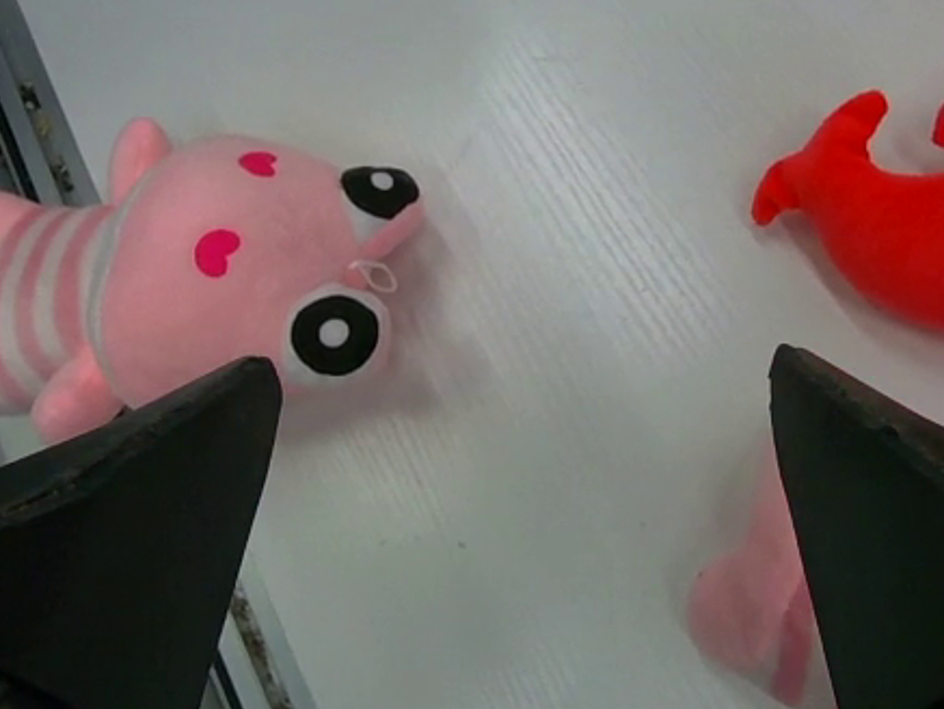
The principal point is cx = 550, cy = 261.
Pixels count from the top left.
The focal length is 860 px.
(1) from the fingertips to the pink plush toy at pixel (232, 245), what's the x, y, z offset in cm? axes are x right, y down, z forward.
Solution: (-10.1, -2.5, 13.6)
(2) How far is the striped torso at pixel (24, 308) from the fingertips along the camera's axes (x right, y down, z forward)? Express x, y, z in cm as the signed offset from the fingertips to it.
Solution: (-19.2, -0.2, 16.8)
